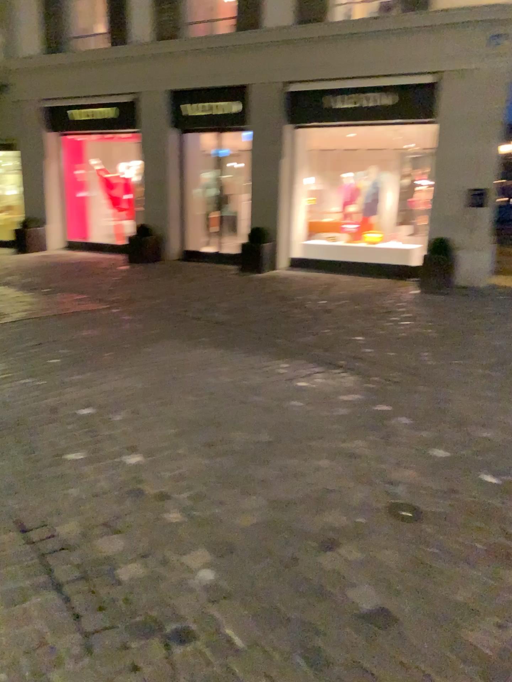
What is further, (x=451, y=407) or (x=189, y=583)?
(x=451, y=407)

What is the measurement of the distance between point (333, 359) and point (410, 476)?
199cm

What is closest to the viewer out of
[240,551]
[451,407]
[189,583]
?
[189,583]

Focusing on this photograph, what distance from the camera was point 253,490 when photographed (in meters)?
2.52

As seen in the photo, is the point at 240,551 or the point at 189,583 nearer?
the point at 189,583

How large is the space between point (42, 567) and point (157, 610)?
487 mm

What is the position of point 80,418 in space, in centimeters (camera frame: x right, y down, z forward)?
(-103, 50, 331)

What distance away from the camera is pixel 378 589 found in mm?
1905

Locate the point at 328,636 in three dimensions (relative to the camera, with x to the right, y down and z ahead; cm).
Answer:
(22, 91, 170)

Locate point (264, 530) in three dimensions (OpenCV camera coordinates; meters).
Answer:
(0.04, 0.78, 2.22)

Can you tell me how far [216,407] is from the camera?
3.49 m

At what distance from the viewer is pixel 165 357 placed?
4.55 m

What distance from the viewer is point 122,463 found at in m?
2.77

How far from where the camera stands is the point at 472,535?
2219mm

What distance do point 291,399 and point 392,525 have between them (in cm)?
147

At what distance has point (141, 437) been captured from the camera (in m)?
3.07

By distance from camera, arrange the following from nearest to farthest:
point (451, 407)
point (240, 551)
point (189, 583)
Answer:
point (189, 583), point (240, 551), point (451, 407)

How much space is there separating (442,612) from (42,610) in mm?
1278

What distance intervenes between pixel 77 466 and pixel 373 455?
148cm

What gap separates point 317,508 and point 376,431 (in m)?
0.94

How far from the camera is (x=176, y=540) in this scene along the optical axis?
2.16 m

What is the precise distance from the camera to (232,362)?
446 centimetres
